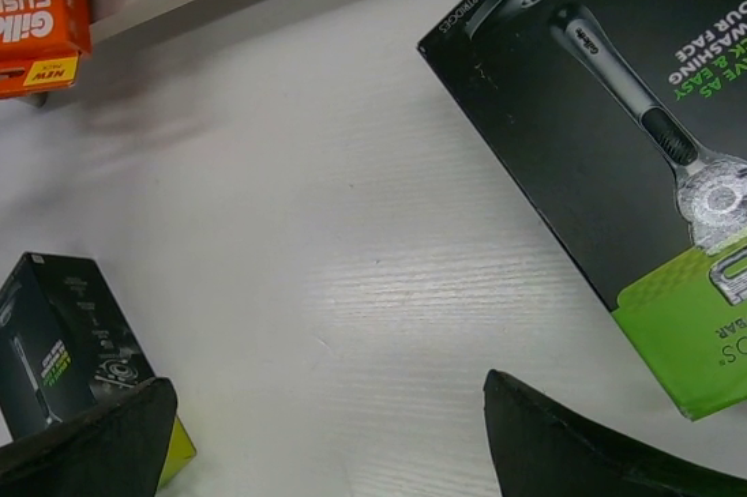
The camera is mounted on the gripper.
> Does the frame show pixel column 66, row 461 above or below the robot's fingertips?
below
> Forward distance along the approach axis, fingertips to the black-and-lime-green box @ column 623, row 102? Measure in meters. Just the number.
0.096
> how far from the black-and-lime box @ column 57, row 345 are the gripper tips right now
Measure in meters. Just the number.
0.273
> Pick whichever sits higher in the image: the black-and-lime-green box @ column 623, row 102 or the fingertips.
the black-and-lime-green box @ column 623, row 102
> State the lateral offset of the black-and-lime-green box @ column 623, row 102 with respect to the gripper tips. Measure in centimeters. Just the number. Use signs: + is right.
+10.3
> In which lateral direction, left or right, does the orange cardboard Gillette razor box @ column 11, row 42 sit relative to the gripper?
left
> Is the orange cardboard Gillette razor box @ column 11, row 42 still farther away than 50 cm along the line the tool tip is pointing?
no
